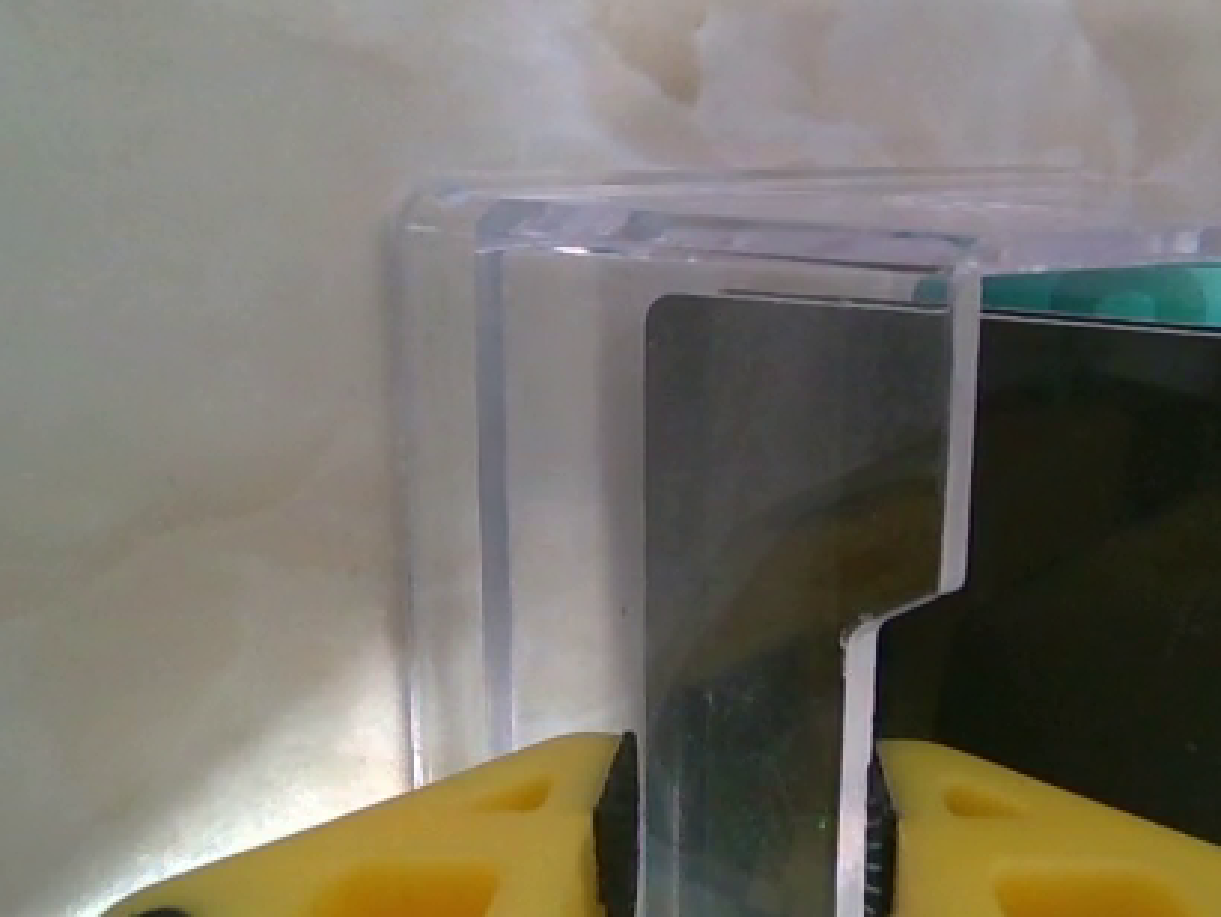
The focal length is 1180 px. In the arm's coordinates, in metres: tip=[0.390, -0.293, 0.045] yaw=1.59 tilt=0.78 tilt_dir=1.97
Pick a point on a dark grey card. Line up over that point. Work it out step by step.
Dark grey card: pixel (1115, 626)
Where the gripper would land: (746, 794)
Offset right in the picture ≈ 0.023 m
Offset up in the picture ≈ 0.014 m
Picture right, in the arm's axes = (cos(yaw), sin(yaw)) = (cos(1.59), sin(1.59)) = (-0.019, 1.000)
Picture up, in the arm's axes = (-sin(yaw), cos(yaw)) = (-1.000, -0.019)
Move = offset right × picture right + offset up × picture up = 0.023 × (-0.019, 1.000) + 0.014 × (-1.000, -0.019) = (-0.014, 0.023) m
Goal = tip + move = (0.390, -0.293) + (-0.014, 0.023) = (0.376, -0.270) m
Distance to move = √((-0.014)² + 0.023²) = 0.027 m
Lined up already (within 0.02 m)? 0.027 ≥ 0.02, so no
